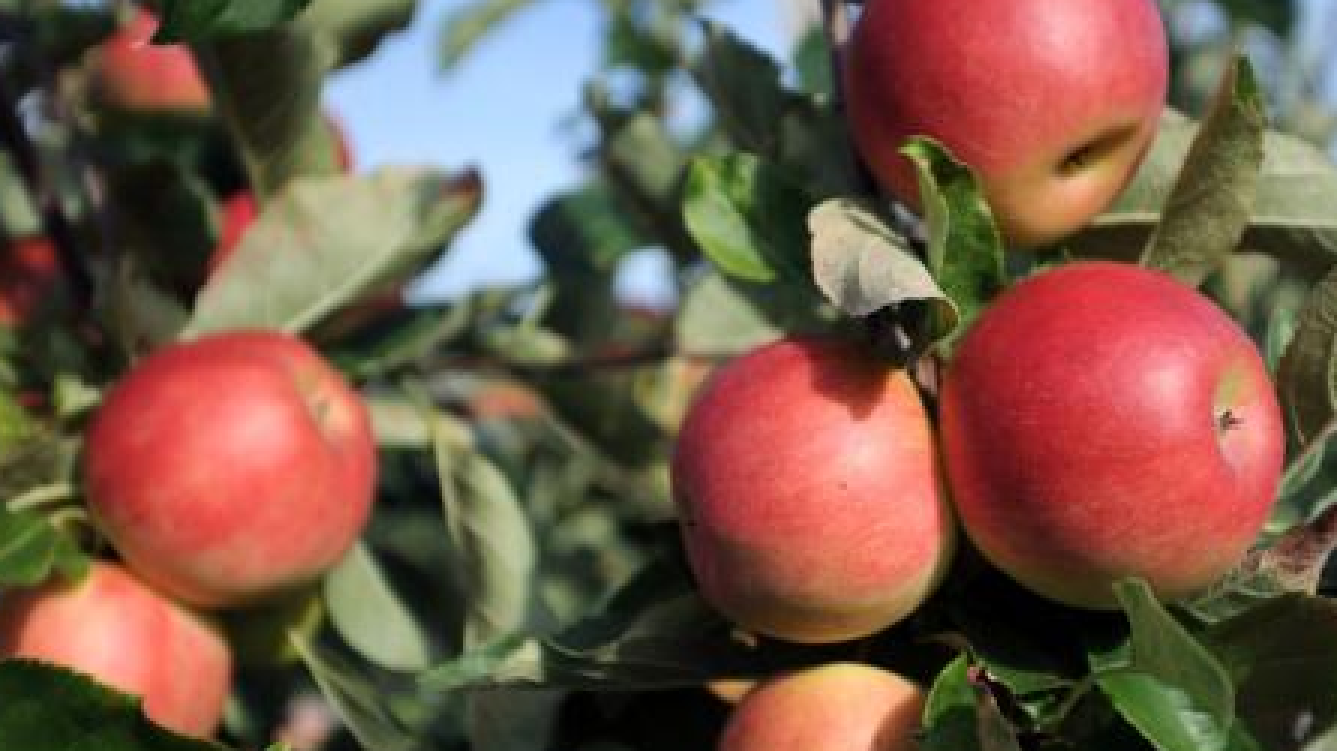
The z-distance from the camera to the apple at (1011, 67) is 537 millimeters.
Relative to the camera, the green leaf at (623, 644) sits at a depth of 554 millimeters.
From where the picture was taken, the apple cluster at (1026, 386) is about 511 millimeters away.
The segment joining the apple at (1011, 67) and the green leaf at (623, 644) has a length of 147 millimeters.
